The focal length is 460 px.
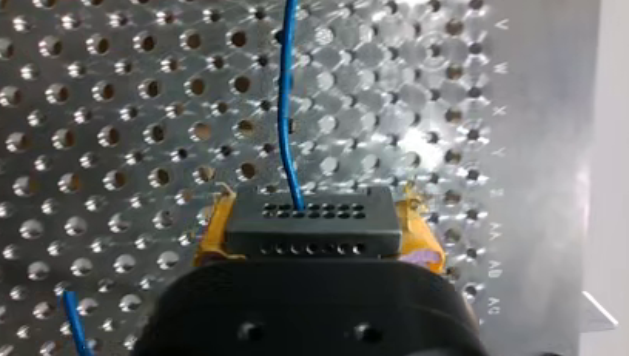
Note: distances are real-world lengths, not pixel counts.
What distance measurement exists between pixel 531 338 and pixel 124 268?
0.213 metres

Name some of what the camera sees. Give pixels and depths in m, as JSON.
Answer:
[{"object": "dark connector", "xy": [307, 219], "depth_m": 0.112}, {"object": "perforated table", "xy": [100, 127], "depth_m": 0.209}]

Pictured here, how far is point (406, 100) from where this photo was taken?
0.221m

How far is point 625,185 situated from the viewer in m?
0.251

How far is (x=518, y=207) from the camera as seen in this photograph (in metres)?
0.236

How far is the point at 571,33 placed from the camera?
0.224 metres

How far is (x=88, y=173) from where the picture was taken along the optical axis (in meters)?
0.212

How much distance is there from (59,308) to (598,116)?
286mm

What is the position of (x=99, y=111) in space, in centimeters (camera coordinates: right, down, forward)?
(-9.7, -3.0, 20.8)

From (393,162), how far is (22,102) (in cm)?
17.1

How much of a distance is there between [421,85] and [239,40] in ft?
0.287

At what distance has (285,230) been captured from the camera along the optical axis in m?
0.108

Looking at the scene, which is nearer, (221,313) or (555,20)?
(221,313)

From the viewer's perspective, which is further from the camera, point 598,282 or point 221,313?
point 598,282

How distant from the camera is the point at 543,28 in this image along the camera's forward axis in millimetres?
223

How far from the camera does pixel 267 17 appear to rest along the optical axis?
20.9 centimetres

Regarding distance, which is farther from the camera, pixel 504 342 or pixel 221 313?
pixel 504 342

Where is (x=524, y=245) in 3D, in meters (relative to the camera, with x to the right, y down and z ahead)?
(0.108, 0.035, 0.239)
